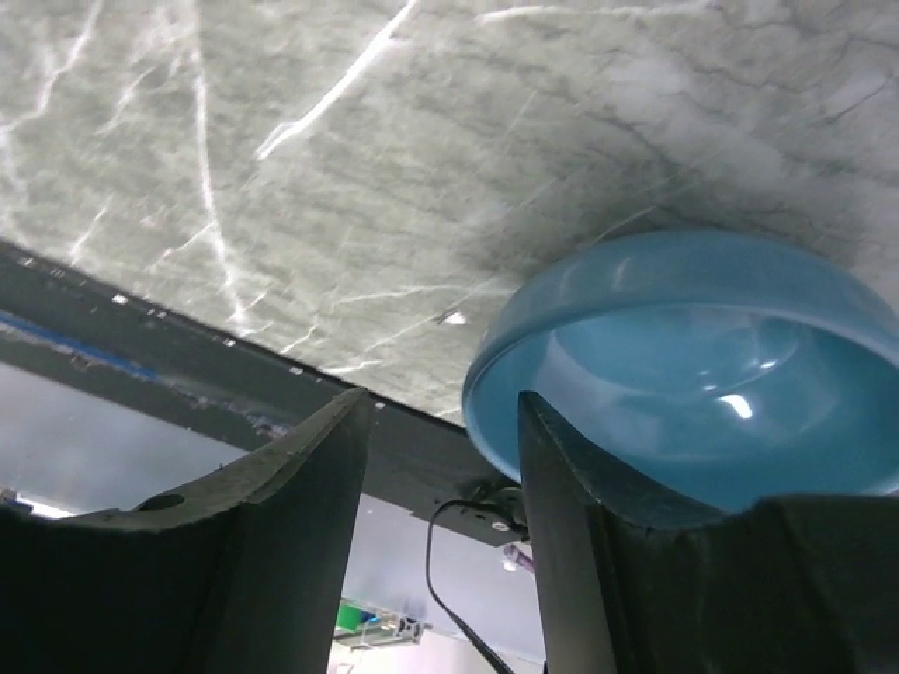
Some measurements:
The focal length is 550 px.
Lateral shift needed to align the end effector with the blue bowl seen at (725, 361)?
A. right by 9.0 centimetres
B. left by 9.0 centimetres
Answer: A
What's the along-axis gap between the gripper tips and the blue bowl?
A. 1.3 centimetres
B. 2.6 centimetres
Answer: B
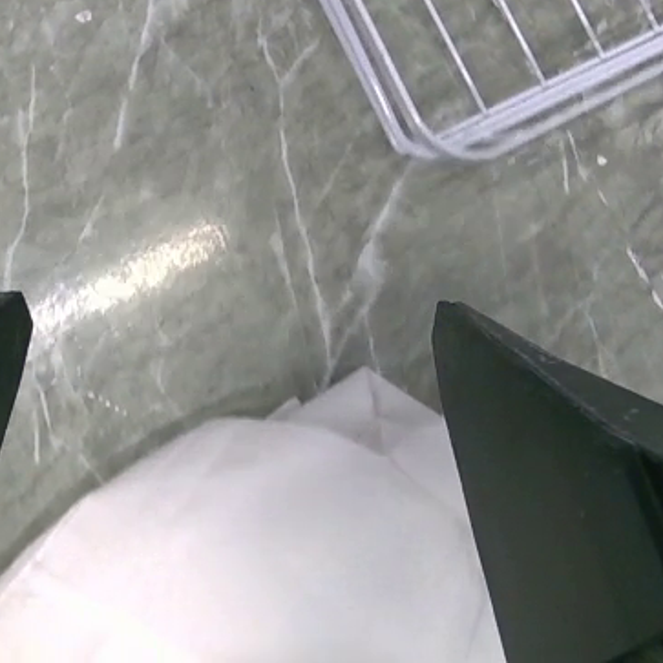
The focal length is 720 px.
Lateral shift needed to align the end effector with the white cloth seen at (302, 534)?
A. left by 2.4 centimetres
B. right by 2.4 centimetres
Answer: B
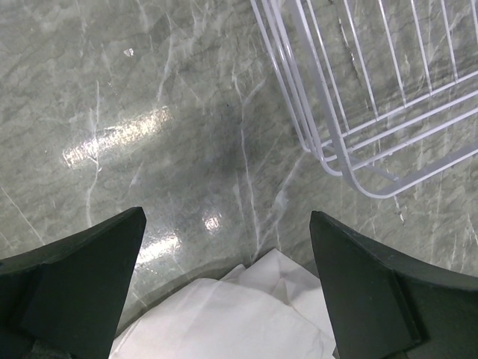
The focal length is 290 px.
Lateral shift needed to align the end effector with the white cloth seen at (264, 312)?
A. left by 2.8 centimetres
B. right by 2.8 centimetres
Answer: B
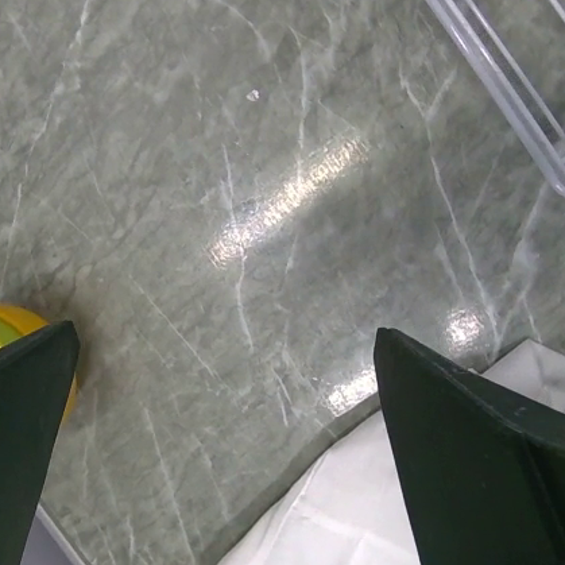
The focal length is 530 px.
Lateral shift needed to align the end effector with the white cloth seen at (335, 537)?
A. left by 6.0 centimetres
B. right by 6.0 centimetres
Answer: B
